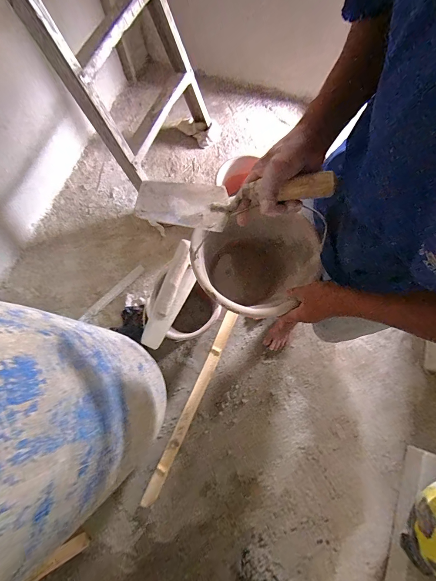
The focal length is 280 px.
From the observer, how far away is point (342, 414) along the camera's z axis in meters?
1.10

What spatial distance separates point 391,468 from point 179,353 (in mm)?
890

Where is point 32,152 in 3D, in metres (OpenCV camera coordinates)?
(-0.759, -0.564, 1.158)

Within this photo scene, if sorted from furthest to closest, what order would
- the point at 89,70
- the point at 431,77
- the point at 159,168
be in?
the point at 159,168 → the point at 89,70 → the point at 431,77

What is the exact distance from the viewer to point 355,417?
1.09 metres

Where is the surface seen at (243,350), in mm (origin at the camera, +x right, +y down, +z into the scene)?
(104, 249, 1171)

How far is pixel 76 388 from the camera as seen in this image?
1.473 feet

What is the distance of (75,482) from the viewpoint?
1.369ft

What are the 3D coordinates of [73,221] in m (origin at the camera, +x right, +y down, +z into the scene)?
(-0.684, -0.329, 1.343)

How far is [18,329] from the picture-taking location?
1.375 ft

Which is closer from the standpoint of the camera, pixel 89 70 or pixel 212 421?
pixel 89 70

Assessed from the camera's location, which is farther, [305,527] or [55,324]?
[305,527]

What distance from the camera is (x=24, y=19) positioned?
64.8 cm

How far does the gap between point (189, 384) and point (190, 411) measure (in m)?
0.10

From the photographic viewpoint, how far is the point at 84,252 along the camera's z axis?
51.69 inches

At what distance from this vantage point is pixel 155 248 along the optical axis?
1304mm

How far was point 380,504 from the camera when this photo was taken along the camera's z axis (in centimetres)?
99.9

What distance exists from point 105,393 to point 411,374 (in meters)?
1.13

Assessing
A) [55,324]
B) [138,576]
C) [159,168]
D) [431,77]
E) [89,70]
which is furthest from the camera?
[159,168]

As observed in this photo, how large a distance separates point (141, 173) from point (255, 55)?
3.186ft

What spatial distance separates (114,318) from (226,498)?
83.3 centimetres

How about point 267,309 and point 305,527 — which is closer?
point 267,309

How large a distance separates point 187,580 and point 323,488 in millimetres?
588
